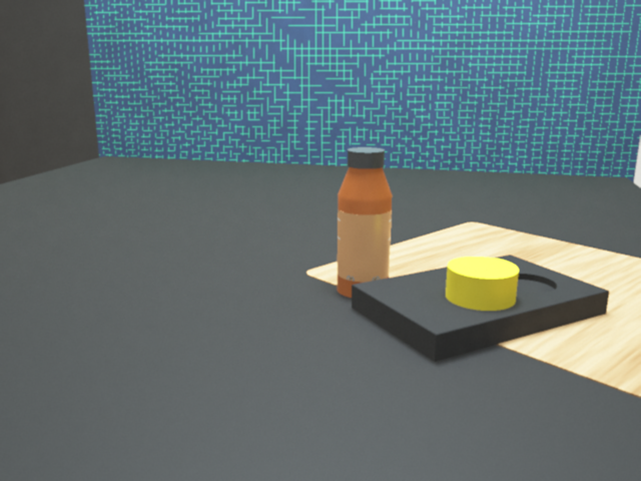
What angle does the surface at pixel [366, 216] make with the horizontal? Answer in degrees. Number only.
89

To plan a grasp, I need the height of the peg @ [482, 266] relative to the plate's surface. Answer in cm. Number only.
2.4

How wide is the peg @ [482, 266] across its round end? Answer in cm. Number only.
5.1

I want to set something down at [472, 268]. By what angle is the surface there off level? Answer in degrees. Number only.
0

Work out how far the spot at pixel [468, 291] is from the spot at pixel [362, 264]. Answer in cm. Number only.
9.7

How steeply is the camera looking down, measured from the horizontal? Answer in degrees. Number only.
16

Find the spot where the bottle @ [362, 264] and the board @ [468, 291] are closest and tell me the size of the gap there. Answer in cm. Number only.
0.8

